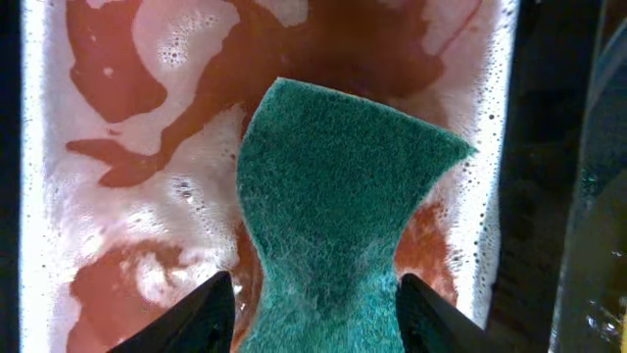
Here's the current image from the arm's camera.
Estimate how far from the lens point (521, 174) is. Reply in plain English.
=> Approximately 4.3 inches.
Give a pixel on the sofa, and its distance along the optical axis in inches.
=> I can't tell, because I don't see any sofa.
